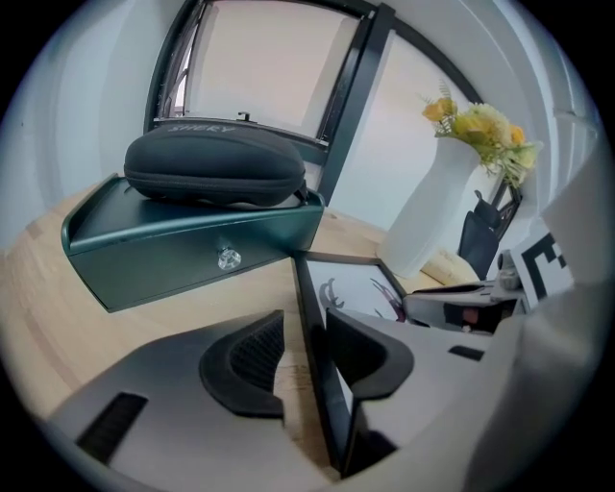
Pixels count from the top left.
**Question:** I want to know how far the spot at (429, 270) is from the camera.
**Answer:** About 252 mm.

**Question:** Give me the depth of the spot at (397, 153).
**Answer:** About 612 mm.

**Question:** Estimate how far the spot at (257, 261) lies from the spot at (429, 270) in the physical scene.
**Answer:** About 332 mm.

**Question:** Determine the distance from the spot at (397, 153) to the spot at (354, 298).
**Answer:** About 822 mm.

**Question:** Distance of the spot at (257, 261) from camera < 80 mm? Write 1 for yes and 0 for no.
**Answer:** 0

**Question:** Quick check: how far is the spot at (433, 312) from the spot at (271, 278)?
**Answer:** About 166 mm.

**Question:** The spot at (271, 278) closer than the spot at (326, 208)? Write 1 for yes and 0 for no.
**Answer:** 1

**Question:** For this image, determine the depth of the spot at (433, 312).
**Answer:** About 102 mm.

